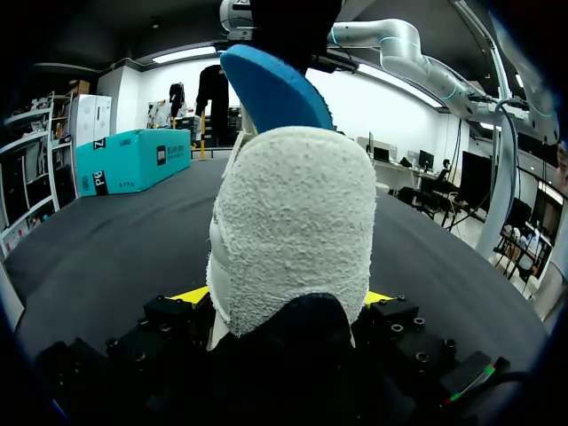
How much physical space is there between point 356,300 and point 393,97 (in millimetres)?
4387

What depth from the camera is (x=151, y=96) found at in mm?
2354

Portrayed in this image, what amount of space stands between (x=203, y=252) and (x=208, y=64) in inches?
146.80

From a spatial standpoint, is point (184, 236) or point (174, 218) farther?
point (174, 218)

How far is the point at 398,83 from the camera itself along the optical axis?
243.9 centimetres

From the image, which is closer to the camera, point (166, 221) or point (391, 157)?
point (166, 221)

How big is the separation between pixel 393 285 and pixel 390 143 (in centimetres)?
409.1

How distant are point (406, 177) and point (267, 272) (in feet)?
14.61

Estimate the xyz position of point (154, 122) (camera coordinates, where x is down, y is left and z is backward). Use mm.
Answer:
(-1771, 2382, -2572)

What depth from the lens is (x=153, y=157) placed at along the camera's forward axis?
396 millimetres

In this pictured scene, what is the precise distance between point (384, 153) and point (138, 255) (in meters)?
3.73

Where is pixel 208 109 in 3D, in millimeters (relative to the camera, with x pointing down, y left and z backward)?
(-1541, 1058, -2203)

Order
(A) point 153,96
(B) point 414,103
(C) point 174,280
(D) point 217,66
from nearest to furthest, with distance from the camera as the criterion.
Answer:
(C) point 174,280, (D) point 217,66, (A) point 153,96, (B) point 414,103

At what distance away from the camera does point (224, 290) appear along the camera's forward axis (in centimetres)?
6.4

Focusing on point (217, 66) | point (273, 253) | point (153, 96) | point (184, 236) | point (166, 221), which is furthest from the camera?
point (153, 96)

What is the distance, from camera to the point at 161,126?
2591mm

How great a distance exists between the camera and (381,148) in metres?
2.99

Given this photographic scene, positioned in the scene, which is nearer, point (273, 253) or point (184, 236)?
point (273, 253)

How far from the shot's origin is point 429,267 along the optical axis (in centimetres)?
17.6

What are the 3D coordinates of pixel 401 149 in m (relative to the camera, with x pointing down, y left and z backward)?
(-1.488, -2.601, -3.299)

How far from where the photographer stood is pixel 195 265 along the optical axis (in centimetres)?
16.4

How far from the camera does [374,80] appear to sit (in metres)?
2.65

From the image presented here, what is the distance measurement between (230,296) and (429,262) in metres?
0.25
